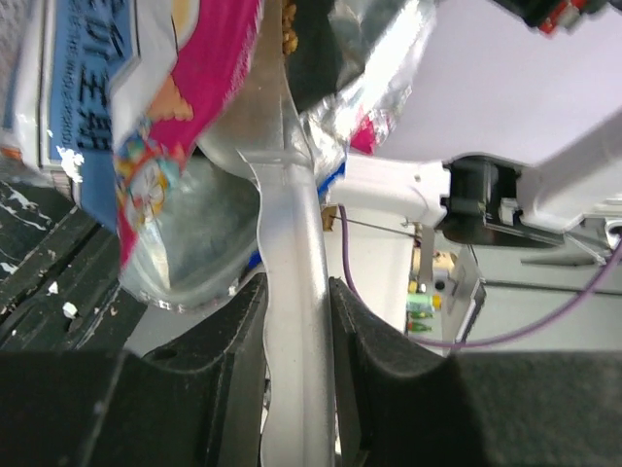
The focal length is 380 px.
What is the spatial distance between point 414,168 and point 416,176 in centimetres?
1.0

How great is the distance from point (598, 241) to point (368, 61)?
27.57 inches

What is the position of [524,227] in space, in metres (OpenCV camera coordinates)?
(0.238, -0.010, 0.408)

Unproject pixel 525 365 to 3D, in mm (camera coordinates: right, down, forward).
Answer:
(19, 11, 33)

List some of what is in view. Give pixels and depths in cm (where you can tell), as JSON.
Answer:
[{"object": "pale glossy scoop handle", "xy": [293, 244], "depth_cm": 13.7}, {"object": "bag", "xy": [147, 117]}]

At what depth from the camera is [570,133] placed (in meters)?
0.664

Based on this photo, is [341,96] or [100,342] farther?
[100,342]

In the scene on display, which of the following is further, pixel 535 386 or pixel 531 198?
pixel 531 198

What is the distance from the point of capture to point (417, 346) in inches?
3.12

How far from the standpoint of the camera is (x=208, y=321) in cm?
9.6

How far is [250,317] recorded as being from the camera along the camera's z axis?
98mm

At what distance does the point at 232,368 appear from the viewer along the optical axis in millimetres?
66

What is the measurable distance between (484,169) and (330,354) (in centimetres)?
37.3

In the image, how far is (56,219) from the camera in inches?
13.56

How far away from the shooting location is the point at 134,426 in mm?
36

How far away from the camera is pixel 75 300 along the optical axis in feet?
1.211

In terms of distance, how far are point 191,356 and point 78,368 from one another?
1.61 inches

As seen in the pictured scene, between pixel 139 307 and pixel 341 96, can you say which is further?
pixel 139 307
